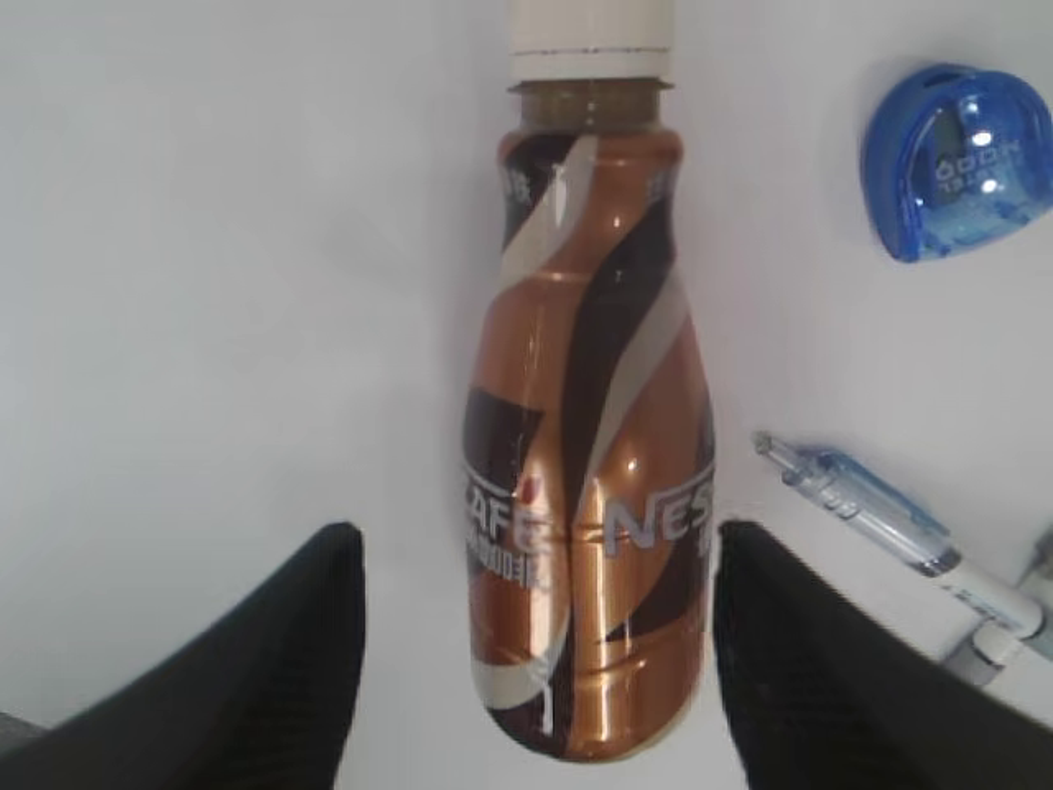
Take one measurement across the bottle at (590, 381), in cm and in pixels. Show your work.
Physical size ~ 4.9 cm
Endpoints: (474, 381), (705, 381)
Apparent size = 705 - 474 = 231 px
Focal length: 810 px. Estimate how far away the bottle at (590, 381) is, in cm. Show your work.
Depth = focal length * physical size / apparent size = 810 * 4.9 / 231 = 17.2 cm
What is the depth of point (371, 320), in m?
0.202
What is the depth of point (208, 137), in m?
0.182
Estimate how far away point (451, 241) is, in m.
0.194
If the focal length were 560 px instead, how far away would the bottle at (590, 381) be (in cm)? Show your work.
Depth = focal length * physical size / apparent size = 560 * 4.9 / 231 = 11.9 cm
